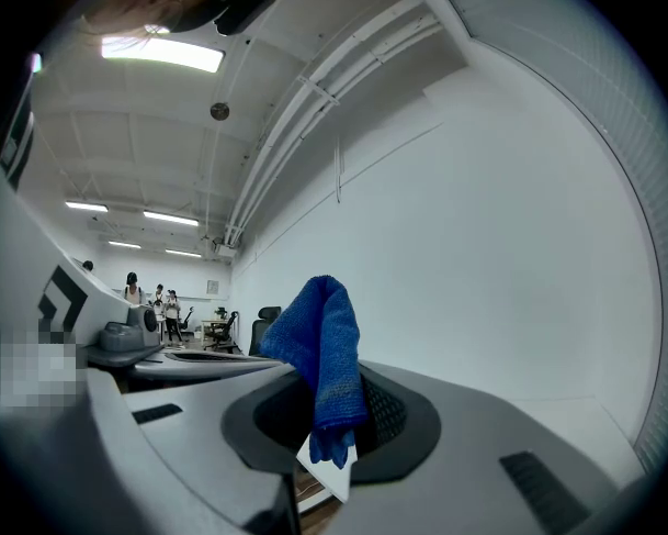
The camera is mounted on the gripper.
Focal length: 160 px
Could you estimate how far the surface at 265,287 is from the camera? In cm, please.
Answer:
233.7 centimetres
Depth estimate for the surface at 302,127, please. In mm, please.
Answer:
1261 millimetres
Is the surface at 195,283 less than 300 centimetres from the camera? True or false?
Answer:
false
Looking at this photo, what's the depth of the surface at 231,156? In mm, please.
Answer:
2348 millimetres
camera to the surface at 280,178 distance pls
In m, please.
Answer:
2.640 metres
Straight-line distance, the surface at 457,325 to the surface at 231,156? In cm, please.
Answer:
362.4 centimetres
